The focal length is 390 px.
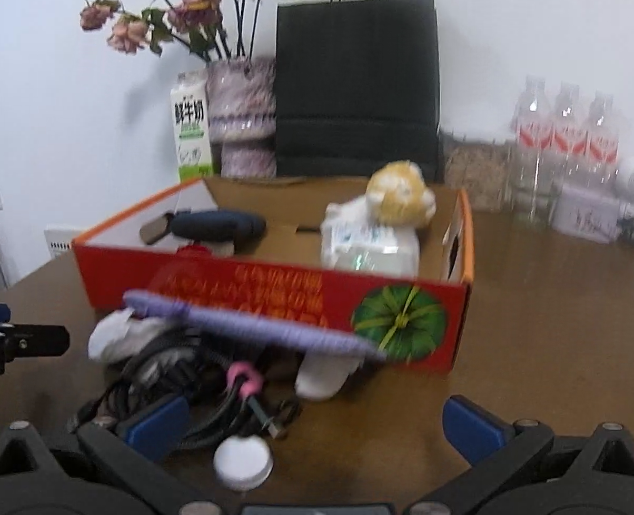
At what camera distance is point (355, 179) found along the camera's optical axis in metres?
0.442

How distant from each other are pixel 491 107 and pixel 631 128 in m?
0.268

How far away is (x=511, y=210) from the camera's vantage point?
526 mm

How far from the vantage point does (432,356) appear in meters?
0.238

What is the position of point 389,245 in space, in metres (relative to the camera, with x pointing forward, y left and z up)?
(0.330, -0.062, 0.011)

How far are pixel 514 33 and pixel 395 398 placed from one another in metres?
0.620

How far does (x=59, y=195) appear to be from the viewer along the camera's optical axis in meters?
1.065

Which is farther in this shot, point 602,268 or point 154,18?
point 154,18

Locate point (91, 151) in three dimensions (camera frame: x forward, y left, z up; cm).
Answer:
(94.0, 62.2, 31.2)

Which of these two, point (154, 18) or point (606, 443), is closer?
point (606, 443)

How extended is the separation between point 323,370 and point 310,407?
0.095 feet

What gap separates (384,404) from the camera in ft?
0.739

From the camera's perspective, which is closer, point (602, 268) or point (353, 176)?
point (602, 268)

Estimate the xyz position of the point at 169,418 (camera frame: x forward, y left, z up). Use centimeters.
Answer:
(11.0, 4.7, -5.0)

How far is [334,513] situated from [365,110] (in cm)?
58.0

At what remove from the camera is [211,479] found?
6.98 inches

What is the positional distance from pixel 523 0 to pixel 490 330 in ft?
1.886

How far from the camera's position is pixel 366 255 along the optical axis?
30.0cm

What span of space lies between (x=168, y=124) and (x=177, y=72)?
123mm

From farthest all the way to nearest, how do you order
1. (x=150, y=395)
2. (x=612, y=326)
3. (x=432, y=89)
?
(x=432, y=89), (x=612, y=326), (x=150, y=395)

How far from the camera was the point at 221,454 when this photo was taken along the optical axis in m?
0.182

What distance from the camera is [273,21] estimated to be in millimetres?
650

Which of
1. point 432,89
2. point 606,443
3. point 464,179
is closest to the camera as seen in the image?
point 606,443
